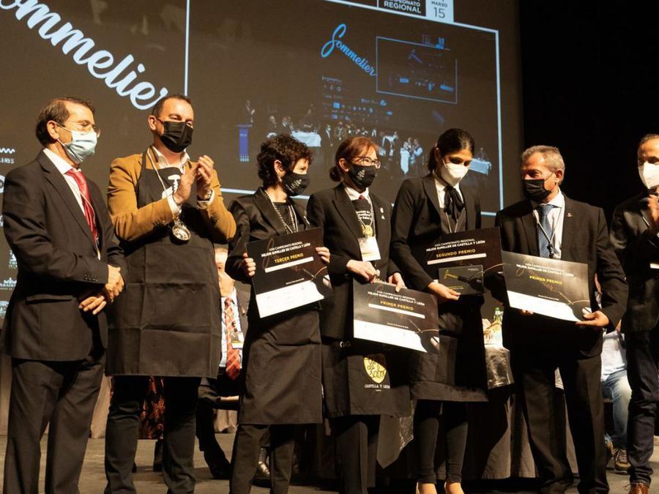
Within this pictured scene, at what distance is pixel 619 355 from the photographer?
5.19 metres

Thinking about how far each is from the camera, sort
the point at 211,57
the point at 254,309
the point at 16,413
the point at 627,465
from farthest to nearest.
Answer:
the point at 211,57 > the point at 627,465 > the point at 254,309 > the point at 16,413

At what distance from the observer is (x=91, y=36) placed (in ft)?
18.6

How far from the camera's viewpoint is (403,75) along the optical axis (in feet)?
21.8

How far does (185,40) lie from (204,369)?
12.7 ft

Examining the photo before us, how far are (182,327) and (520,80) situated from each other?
17.4ft

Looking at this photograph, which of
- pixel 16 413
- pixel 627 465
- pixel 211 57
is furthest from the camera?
pixel 211 57

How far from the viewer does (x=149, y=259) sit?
2.70 m

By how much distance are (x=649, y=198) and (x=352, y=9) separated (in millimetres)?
3855

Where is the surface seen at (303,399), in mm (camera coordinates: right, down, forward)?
(-93, 543, 2825)

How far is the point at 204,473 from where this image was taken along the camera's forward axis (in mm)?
4235

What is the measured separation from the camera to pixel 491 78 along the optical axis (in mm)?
7009

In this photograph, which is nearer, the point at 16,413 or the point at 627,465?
the point at 16,413

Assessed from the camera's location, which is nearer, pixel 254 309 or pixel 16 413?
pixel 16 413

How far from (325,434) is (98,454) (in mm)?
1865

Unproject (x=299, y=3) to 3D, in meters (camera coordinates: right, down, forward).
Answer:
(-0.24, -1.96, 6.36)

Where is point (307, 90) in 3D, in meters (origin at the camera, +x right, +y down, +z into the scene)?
(-0.17, -1.25, 6.29)

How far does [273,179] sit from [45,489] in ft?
4.52

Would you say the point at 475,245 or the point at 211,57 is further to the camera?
the point at 211,57

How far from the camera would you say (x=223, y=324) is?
14.8 feet

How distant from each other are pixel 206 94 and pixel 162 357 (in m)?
3.71

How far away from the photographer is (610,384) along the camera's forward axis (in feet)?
16.8

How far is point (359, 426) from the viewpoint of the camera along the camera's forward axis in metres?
2.88
